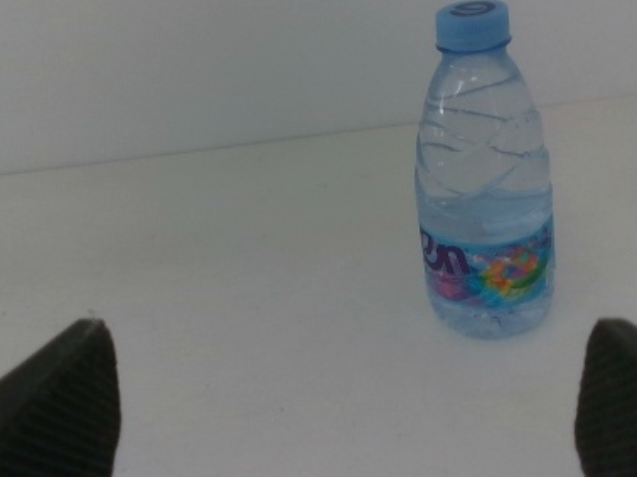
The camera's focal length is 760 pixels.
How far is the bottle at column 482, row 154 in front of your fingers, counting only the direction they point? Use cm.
21.1 centimetres
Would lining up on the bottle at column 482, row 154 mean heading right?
yes
